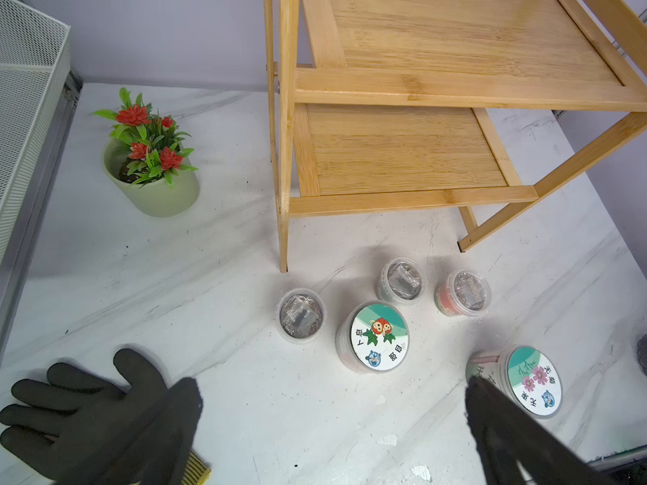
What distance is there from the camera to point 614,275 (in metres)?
0.539

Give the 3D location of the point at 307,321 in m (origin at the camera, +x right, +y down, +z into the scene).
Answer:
(-0.020, 0.099, 0.368)

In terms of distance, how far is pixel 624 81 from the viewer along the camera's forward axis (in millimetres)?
226

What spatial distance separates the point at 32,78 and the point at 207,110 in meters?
0.243

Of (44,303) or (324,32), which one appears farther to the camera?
(44,303)

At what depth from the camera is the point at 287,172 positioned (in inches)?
8.97

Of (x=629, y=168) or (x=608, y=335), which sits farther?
(x=629, y=168)

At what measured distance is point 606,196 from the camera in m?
0.649

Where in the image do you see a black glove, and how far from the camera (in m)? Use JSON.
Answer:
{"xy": [93, 419], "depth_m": 0.328}

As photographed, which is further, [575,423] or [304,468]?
[575,423]

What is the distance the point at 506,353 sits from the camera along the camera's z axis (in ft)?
1.194

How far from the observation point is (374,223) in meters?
0.509

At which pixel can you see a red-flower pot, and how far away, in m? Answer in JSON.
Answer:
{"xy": [152, 168], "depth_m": 0.359}

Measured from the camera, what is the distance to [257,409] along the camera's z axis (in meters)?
0.374

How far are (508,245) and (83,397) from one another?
705 mm

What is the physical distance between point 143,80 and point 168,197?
1.115 ft

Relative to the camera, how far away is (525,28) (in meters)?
0.242

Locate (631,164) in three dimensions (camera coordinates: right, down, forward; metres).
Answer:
(0.726, -0.172, 0.603)

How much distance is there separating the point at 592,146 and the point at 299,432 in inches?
18.74
